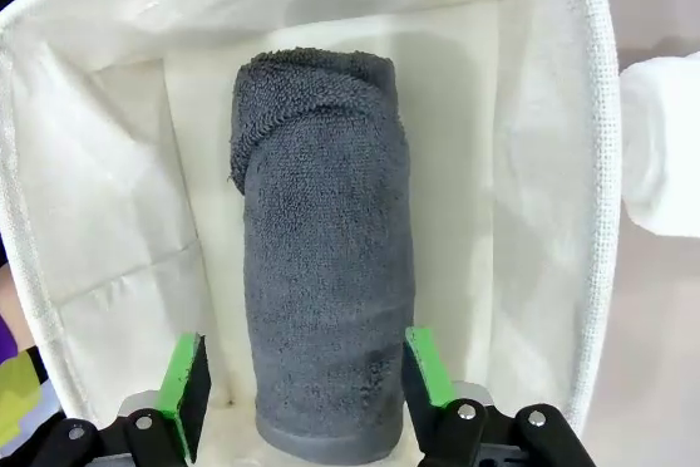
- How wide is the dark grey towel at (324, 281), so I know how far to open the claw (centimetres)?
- Approximately 7.4 cm.
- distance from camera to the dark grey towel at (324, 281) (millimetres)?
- About 183 mm.
